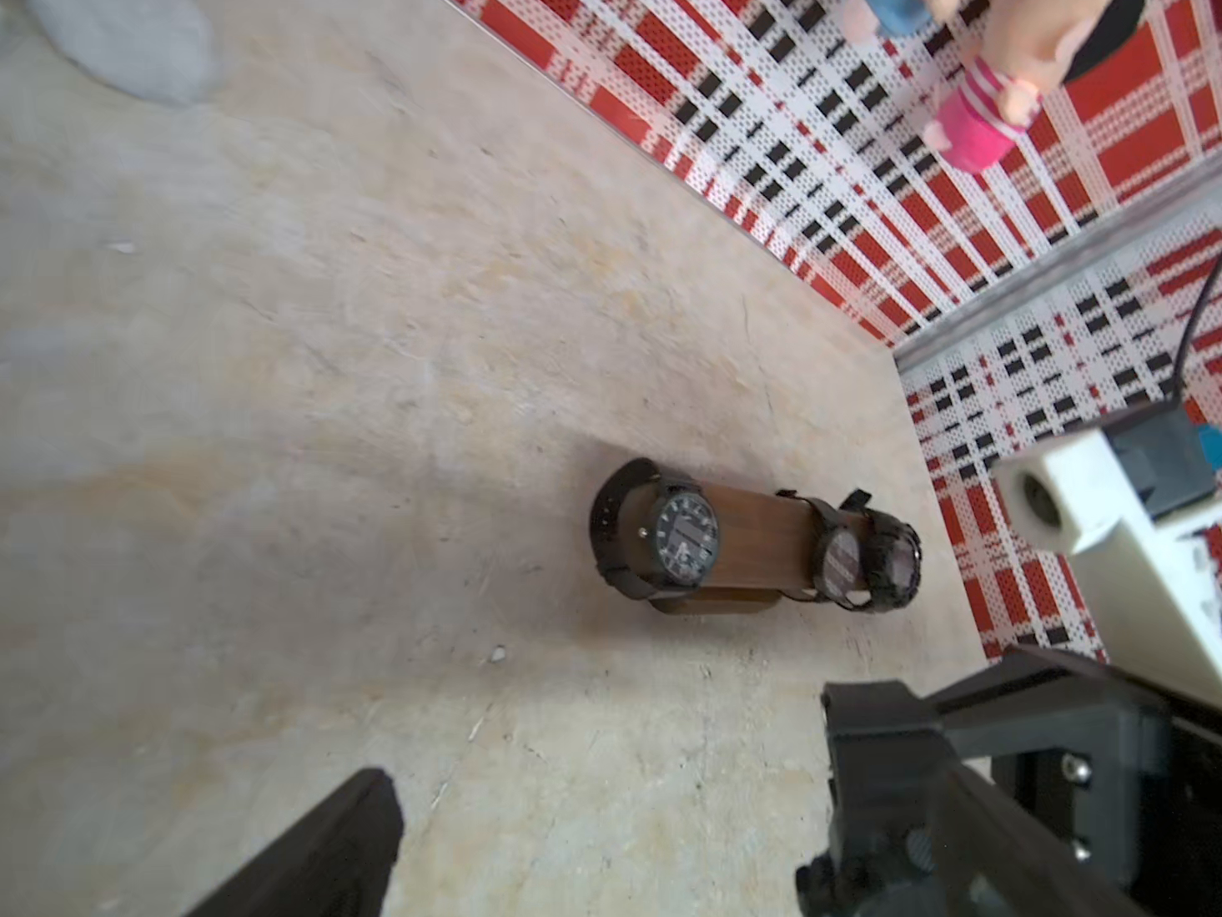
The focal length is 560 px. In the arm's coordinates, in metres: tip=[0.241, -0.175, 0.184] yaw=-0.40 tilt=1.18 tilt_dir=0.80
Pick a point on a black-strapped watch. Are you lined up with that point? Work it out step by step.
Black-strapped watch: pixel (654, 522)
Spot straight below the gripper: (344, 833)
Offset right in the image ≈ 0.071 m
Offset up in the image ≈ 0.108 m
Image right, in the arm's axes = (cos(yaw), sin(yaw)) = (cos(-0.40), sin(-0.40)) = (0.921, -0.389)
Image up, in the arm's axes = (-sin(yaw), cos(yaw)) = (0.389, 0.921)
Move = offset right × image right + offset up × image up = 0.071 × (0.921, -0.389) + 0.108 × (0.389, 0.921) = (0.107, 0.072) m
Target = tip + move = (0.241, -0.175) + (0.107, 0.072) = (0.348, -0.103) m
Distance to move = √(0.107² + 0.072²) = 0.129 m
Lined up (within 0.02 m)? 0.129 ≥ 0.02, so no
